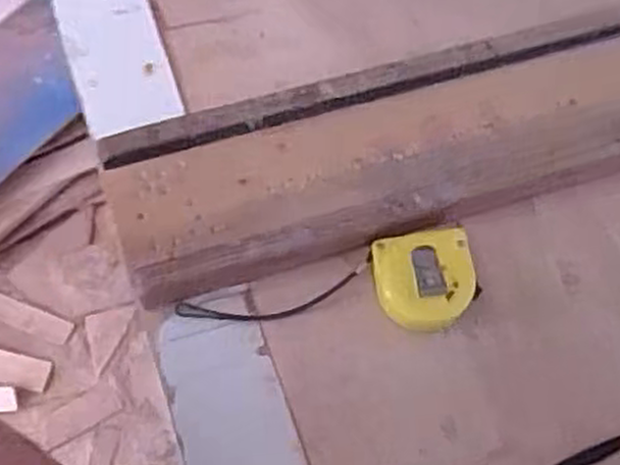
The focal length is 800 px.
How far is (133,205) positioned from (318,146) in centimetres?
14.2

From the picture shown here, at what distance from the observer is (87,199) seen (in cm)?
149.7

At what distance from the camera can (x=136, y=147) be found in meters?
0.573

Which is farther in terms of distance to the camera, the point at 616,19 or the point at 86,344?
the point at 86,344

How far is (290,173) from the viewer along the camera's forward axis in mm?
584

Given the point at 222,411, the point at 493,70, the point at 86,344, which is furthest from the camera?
the point at 86,344

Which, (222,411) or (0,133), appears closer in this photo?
(222,411)

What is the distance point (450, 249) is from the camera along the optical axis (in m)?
0.554

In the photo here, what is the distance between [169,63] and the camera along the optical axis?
0.641 m

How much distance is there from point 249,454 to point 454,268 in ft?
0.604

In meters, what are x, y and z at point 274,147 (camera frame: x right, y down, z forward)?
(-0.026, -0.064, 0.599)

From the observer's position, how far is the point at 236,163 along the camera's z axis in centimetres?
58.6

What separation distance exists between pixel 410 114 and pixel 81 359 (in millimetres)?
966

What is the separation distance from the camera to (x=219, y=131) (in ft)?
1.904

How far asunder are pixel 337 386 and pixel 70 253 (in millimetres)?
1024

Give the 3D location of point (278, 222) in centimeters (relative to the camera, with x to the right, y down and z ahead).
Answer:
(-2.2, -0.7, 55.7)

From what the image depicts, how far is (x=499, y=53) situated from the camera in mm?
610

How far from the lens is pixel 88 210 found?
1.489m

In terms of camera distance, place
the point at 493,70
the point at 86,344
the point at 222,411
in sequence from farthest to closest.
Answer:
the point at 86,344 > the point at 493,70 > the point at 222,411

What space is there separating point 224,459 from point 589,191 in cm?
33.7

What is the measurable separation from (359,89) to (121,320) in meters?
0.920

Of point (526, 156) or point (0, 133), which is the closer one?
point (526, 156)

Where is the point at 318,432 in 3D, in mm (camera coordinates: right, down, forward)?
(6, 133, 531)
